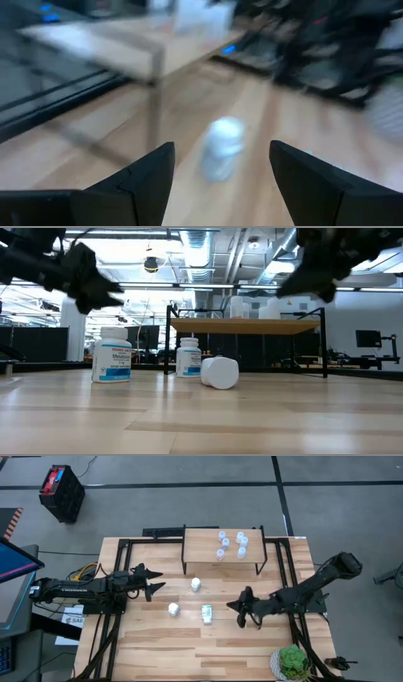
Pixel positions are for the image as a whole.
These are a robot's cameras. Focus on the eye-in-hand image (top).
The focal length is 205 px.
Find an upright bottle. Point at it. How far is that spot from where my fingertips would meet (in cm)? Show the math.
Where the fingertips would meet: pixel (222, 150), depth ≈ 11.0 cm
Upright bottle: pixel (220, 147), depth ≈ 27.0 cm
Forward = object depth - fingertip depth = 27.0 - 11.0 = 16.0 cm
Right of the fingertips ≈ 1.2 cm
Down from the fingertips ≈ 2.4 cm
Distance = √(forward² + right² + down²) = √(16.0² + 1.2² + 2.4²) = 16.2 cm
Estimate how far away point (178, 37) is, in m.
0.362
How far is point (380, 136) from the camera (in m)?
0.519
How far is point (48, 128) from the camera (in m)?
0.321
